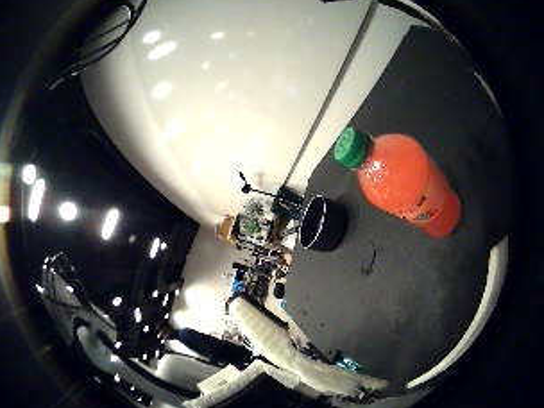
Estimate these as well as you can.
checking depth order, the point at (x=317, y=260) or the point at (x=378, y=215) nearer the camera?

The point at (x=378, y=215).

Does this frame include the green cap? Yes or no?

Yes.

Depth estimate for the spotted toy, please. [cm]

I'd need a view that shows the spotted toy, and this one doesn't.

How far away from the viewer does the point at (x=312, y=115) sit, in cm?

About 63.5 centimeters.

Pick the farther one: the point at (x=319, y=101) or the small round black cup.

The point at (x=319, y=101).

